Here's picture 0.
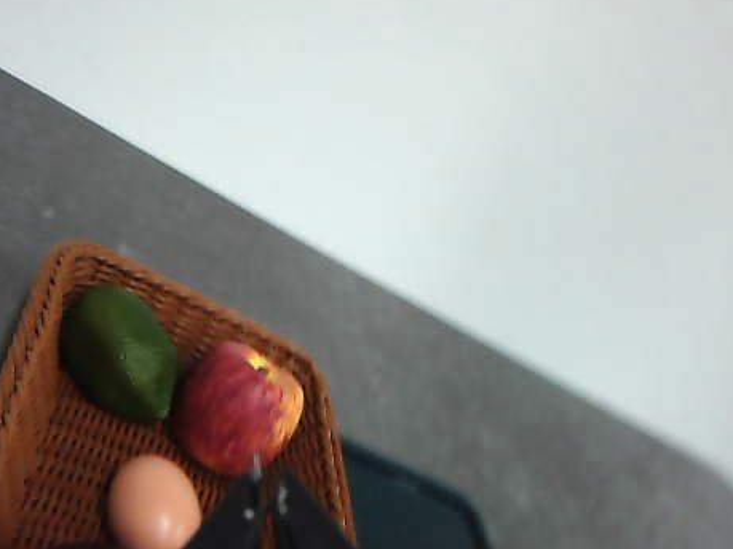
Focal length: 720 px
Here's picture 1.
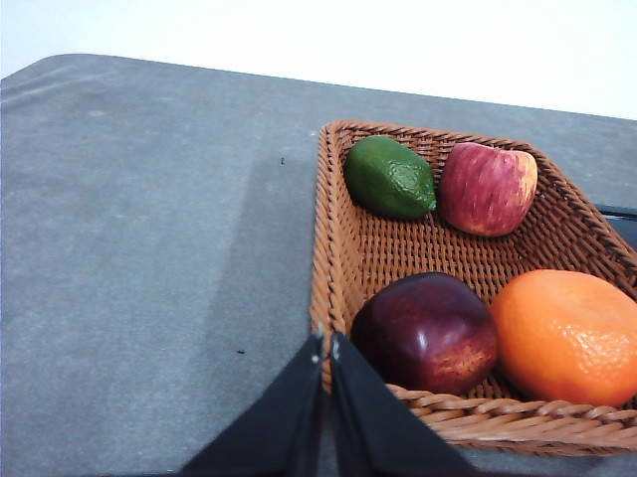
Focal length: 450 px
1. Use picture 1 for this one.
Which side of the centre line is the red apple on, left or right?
right
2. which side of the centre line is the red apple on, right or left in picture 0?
left
